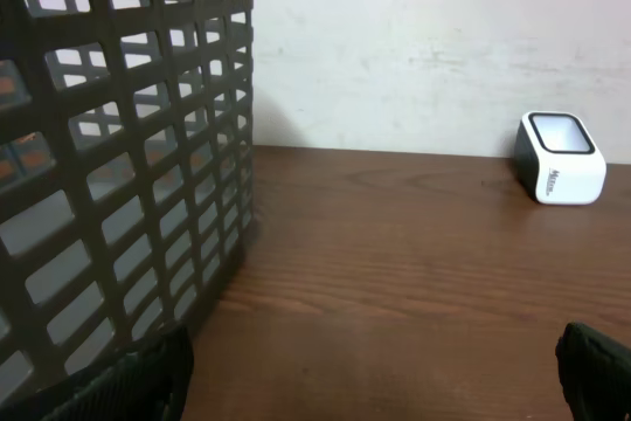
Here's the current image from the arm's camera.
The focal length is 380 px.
- What forward advance puts the fingertips level with the white barcode scanner? Answer in a sentence.
- The approach depth from the fingertips to the white barcode scanner is about 37.2 cm.
- How far should you strafe to line up with the white barcode scanner? Answer in a sentence.
- Compared with the fingertips, the white barcode scanner sits off to the side by 23.0 cm right.
